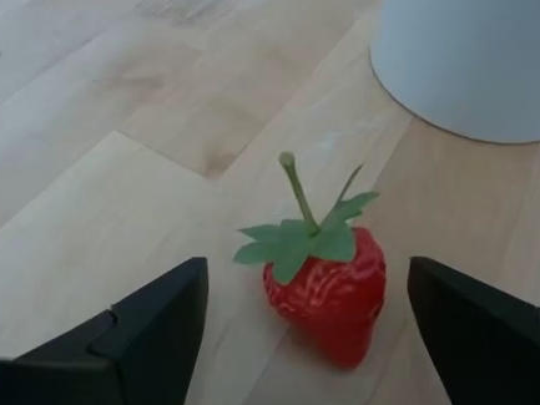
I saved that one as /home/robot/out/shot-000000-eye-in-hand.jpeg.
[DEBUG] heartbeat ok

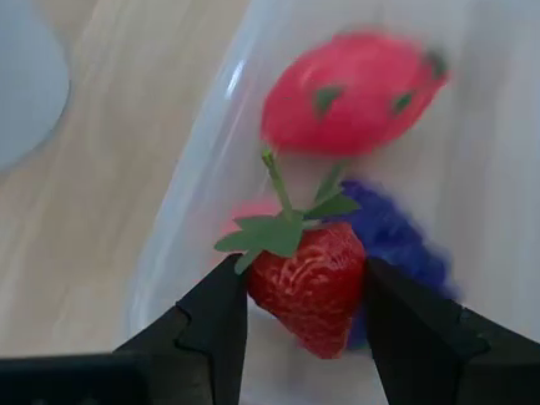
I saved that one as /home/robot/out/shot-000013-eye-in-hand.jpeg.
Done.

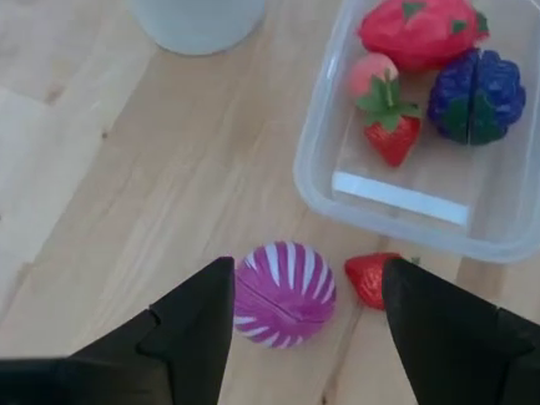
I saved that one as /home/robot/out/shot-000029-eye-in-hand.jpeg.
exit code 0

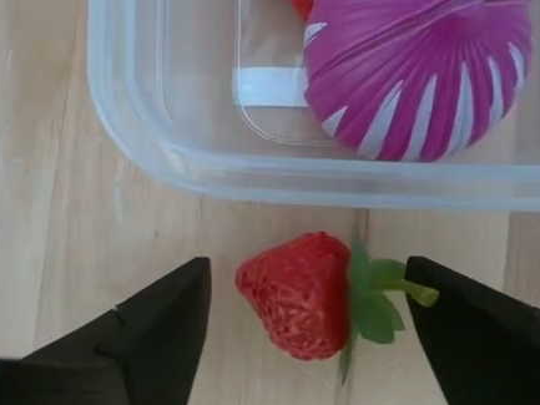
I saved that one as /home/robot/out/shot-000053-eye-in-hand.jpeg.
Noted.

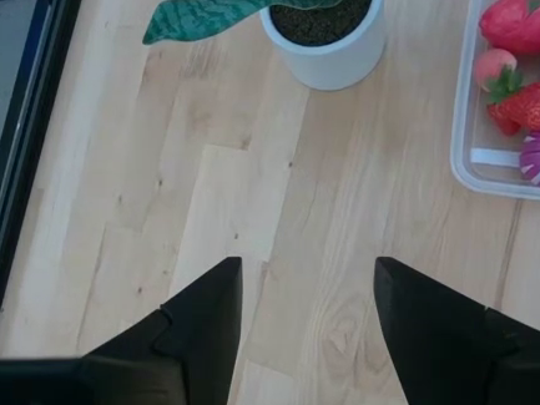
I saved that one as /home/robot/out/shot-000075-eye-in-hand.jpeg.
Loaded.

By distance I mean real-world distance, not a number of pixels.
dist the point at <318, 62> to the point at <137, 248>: 255 mm
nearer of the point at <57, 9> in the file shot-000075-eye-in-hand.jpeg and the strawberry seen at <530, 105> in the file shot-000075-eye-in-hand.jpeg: the strawberry seen at <530, 105> in the file shot-000075-eye-in-hand.jpeg
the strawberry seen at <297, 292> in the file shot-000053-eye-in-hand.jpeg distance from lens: 96 mm
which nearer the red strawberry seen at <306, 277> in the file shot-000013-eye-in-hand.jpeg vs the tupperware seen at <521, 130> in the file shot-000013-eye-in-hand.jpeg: the red strawberry
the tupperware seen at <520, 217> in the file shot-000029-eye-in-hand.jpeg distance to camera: 234 mm
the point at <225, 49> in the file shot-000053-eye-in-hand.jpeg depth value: 127 mm
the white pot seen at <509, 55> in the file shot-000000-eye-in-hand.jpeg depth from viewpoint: 128 mm
